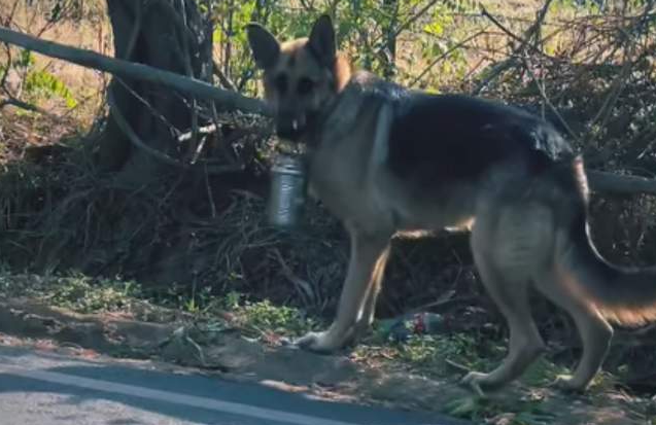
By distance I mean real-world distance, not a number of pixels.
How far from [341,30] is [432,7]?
2.89 feet

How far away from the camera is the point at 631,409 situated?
694 cm

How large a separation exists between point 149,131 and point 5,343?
3.50 m

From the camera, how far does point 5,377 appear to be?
6.89 meters

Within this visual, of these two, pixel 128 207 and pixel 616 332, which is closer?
pixel 616 332

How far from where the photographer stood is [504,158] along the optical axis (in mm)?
7144

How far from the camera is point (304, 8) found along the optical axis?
10.4 meters

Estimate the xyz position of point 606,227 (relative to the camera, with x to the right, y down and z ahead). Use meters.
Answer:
(1.86, 0.10, 9.26)

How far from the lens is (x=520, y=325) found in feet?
23.5

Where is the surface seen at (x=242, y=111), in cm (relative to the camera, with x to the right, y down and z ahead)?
(-62, -73, 1006)

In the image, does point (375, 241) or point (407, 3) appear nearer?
point (375, 241)

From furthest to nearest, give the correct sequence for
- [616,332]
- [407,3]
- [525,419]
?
[407,3] → [616,332] → [525,419]

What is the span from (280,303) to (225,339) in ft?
5.86

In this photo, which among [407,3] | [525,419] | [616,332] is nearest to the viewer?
[525,419]

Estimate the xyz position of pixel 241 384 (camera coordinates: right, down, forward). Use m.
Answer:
(-0.44, 0.88, 7.08)

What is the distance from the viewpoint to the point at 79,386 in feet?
22.2

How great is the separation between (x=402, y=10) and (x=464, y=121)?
330 centimetres

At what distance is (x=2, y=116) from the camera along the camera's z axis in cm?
1199

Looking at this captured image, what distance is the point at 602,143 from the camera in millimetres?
9591

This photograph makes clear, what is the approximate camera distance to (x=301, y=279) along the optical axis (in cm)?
973

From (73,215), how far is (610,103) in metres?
4.23

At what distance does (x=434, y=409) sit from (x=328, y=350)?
3.27ft

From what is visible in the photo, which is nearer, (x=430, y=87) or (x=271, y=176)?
(x=271, y=176)
